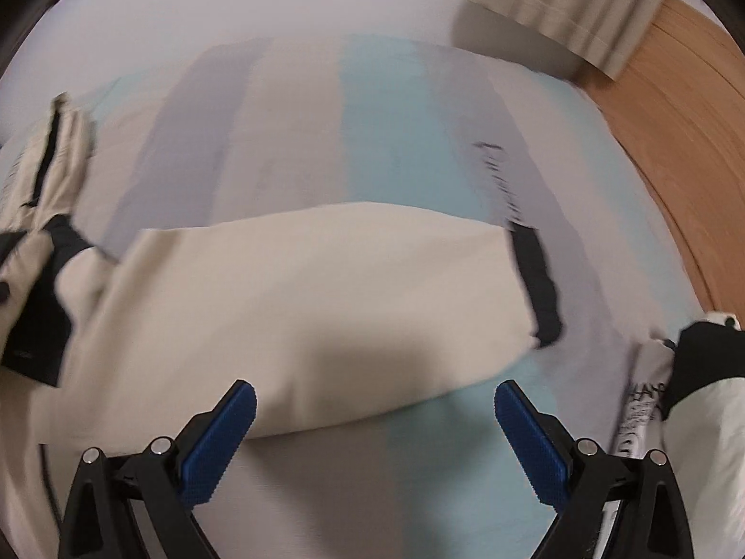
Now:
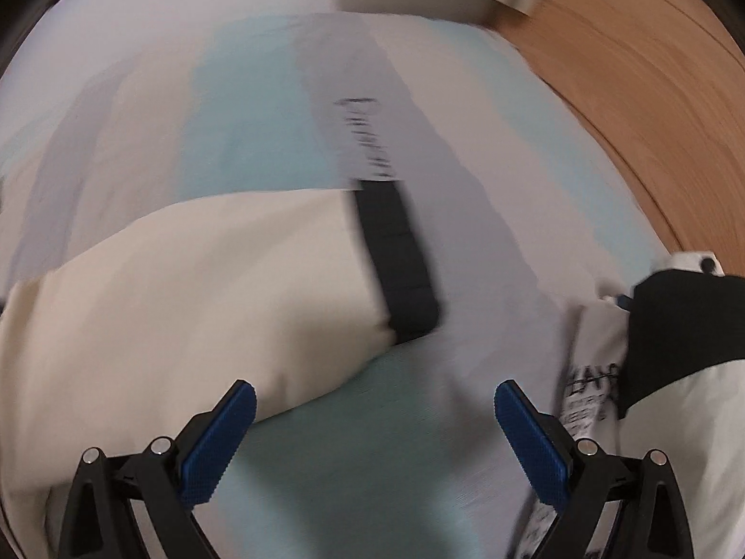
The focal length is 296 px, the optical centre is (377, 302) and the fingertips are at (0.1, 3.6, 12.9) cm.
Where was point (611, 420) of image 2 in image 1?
[657, 421]
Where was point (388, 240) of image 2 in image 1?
[534, 273]
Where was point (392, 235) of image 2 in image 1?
[536, 270]
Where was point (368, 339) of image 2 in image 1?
[523, 342]
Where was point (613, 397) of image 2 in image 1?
[659, 406]
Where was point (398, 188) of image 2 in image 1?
[536, 234]
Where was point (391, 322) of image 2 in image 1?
[538, 332]
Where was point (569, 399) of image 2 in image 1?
[631, 404]
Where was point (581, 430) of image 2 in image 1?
[639, 424]
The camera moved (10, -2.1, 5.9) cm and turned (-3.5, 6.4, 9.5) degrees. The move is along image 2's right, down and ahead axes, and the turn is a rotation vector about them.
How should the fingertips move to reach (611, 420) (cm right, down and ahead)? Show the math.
In image 1: (657, 421)
Lens distortion: noticeable, but triangulation still works here
Corrected for the turn = (657, 421) rotated by (3.5, -6.4, -9.5) degrees = (608, 351)
Shift in y = 351 - 420 = -69 px
Pixels from centre = 351 - 302 = 49 px
Depth = (focal length × move down - pixels from centre × move ahead) / shift = (296 × (-2.1) - 49 × 5.9) / (-69) = (-621.6 - 289.1) / (-69) = -910.7 / (-69) = 13.2 cm
Right of the camera ≈ 14.9 cm
Down from the camera ≈ 7.5 cm
From the fingertips = (right, down, depth) - fingertips = (14.9, 7.5, 13.2) - (0.1, 3.6, 12.9) = (14.8, 3.9, 0.3) cm
If I closed now, would that point be between the fingertips? no
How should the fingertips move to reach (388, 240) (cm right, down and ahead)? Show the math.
In image 1: (534, 273)
Lens distortion: too large to triangulate
Depth ≈ 19.4 cm
Right of the camera = (x - centre x) × depth / focal length = (388 - 377) × 19.4 / 296 = 0.7 cm
Down from the camera = (y - centre y) × depth / focal length = (240 - 302) × 19.4 / 296 = -4.1 cm
From the fingertips = (right, down, depth) - fingertips = (0.7, -4.1, 19.4) - (0.1, 3.6, 12.9) = (0.6, -7.7, 6.5) cm
If I closed now, would that point be between the fingertips? no
